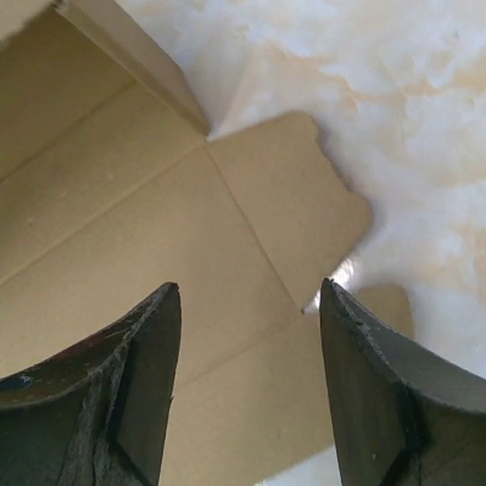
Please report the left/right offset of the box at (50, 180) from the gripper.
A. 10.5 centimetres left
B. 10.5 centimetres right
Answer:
A
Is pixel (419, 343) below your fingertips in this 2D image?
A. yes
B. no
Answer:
A
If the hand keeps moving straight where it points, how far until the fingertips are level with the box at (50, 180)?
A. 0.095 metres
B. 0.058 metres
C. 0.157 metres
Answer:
A
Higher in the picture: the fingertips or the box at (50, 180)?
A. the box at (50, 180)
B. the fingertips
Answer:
A
